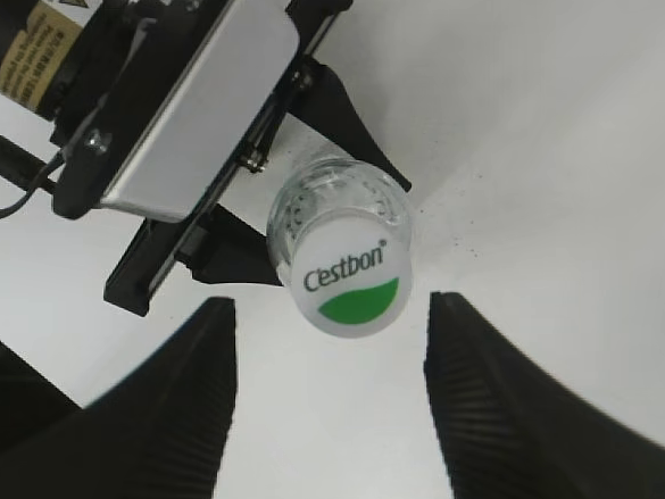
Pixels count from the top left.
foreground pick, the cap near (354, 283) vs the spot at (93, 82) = the cap near (354, 283)
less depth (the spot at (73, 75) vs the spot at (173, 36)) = the spot at (173, 36)
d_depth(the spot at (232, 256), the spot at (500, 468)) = 0.144 meters
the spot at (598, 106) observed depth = 0.298 meters
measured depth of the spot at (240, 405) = 0.331 meters
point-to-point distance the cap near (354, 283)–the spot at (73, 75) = 0.123 meters
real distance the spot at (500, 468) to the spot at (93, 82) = 0.171 meters
